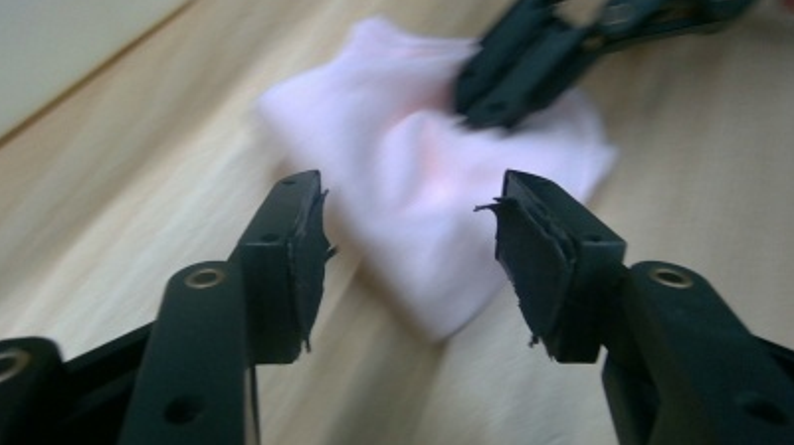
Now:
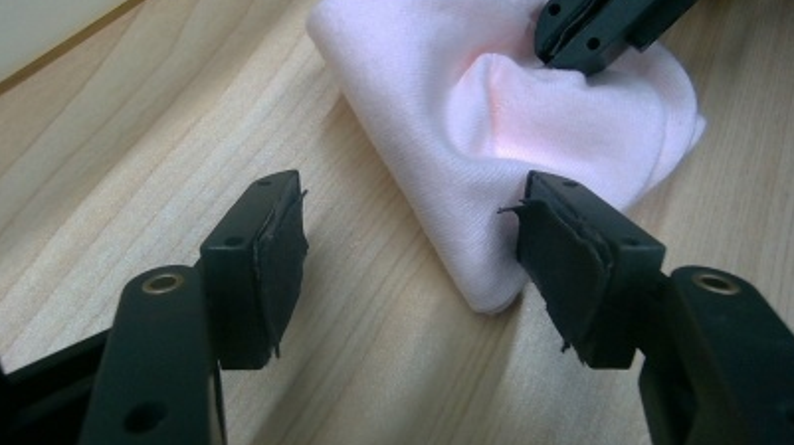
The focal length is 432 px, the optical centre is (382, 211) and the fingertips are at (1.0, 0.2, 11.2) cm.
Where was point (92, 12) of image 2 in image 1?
[73, 75]
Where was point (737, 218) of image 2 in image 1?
[651, 243]
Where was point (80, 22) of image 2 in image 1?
[62, 84]
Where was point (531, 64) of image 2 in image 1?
[452, 121]
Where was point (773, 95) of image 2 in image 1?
[685, 129]
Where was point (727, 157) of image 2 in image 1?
[642, 188]
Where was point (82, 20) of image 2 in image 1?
[64, 82]
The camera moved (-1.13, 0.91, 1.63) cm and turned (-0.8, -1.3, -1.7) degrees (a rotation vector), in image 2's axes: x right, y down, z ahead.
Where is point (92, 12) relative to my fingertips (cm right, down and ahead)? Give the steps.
Same point in image 1: (73, 75)
Lens distortion: small
With the camera's turn undone = (73, 75) rotated by (0.8, 1.3, 1.7) degrees = (90, 62)
Shift in y = 62 - 12 = 50 px
Pixels from centre = 62 - 211 = -149 px
Depth = (focal length * move down - pixels from centre * move ahead) / shift = (432 * 0.91 - (-149) * 1.63) / 50 = (393.12 - (-242.87)) / 50 = 635.99 / 50 = 12.7 cm
Right of the camera = (x - centre x) * depth / focal length = (92 - 382) * 12.7 / 432 = -8.5 cm
Down from the camera = (y - centre y) * depth / focal length = (12 - 211) * 12.7 / 432 = -5.9 cm
From the fingertips = (right, down, depth) - fingertips = (-8.5, -5.9, 12.7) - (1.0, 0.2, 11.2) = (-9.5, -6.1, 1.5) cm
Between the fingers? no
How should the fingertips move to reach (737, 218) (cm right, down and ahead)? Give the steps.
Same point in image 1: (651, 243)
Lens distortion: small
With the camera's turn undone = (651, 243) rotated by (0.8, 1.3, 1.7) degrees = (663, 246)
Shift in x = 663 - 737 = -74 px
Pixels from centre = 663 - 382 = 281 px
Depth = (focal length * move right - pixels from centre * move ahead) / shift = (432 * (-1.13) - 281 * 1.63) / (-74) = (-488.16 - 458.03) / (-74) = -946.19 / (-74) = 12.8 cm
Right of the camera ~ 10.7 cm
Down from the camera ~ 0.2 cm
From the fingertips = (right, down, depth) - fingertips = (10.7, 0.2, 12.8) - (1.0, 0.2, 11.2) = (9.7, 0.0, 1.6) cm
Between the fingers? no
